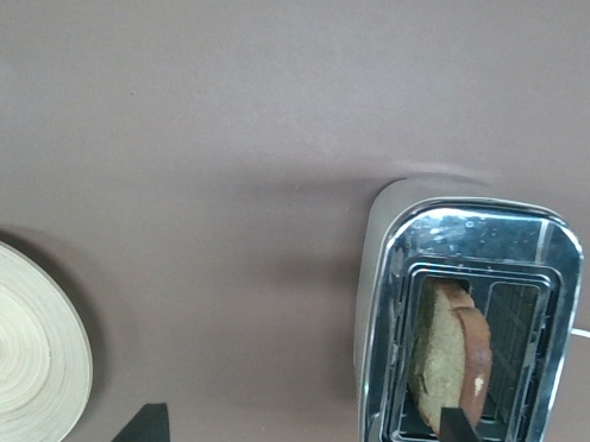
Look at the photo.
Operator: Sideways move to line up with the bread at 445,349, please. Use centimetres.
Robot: 8.8 right
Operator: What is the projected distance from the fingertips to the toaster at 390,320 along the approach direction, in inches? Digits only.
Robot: 7.3
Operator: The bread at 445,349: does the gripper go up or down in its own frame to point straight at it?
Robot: down
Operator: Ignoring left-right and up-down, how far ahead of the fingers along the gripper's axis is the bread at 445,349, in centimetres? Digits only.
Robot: 16.1
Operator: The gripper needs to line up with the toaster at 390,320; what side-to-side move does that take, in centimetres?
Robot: 5.1 right
